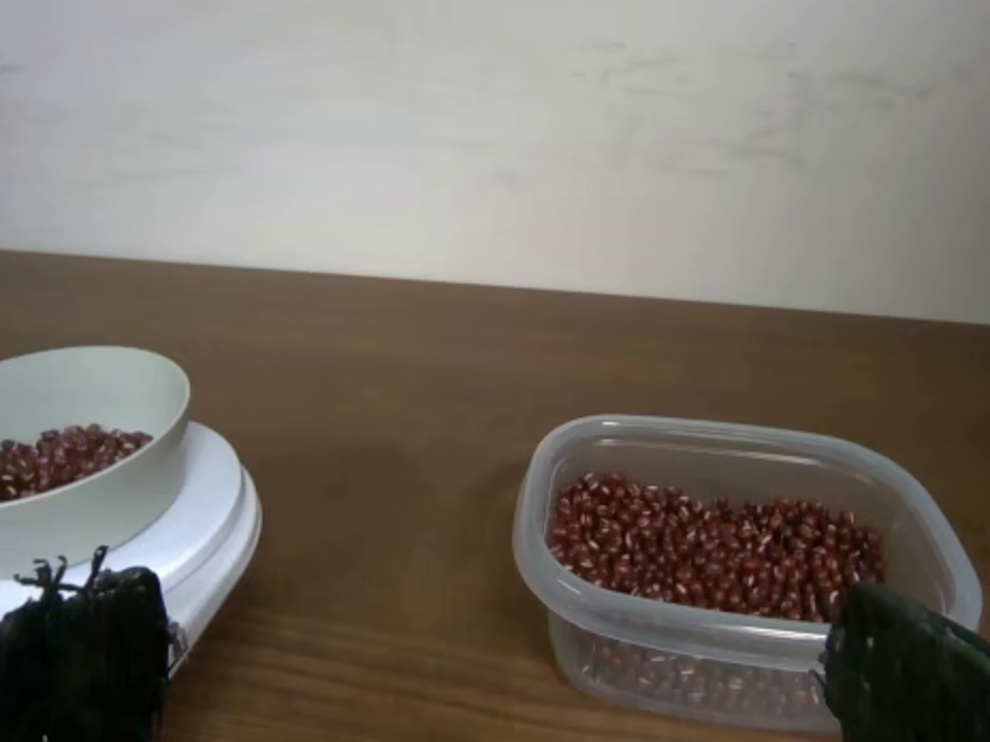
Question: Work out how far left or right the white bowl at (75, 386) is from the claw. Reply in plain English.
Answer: In the left-right direction, the white bowl at (75, 386) is displaced from the claw by 213 millimetres left.

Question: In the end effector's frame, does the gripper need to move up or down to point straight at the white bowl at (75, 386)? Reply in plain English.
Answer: In the tool frame, the vertical direction toward the white bowl at (75, 386) is down.

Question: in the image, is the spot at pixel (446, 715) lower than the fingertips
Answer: Yes.

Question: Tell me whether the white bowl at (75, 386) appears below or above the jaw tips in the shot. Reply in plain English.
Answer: The white bowl at (75, 386) appears above the jaw tips in the shot.

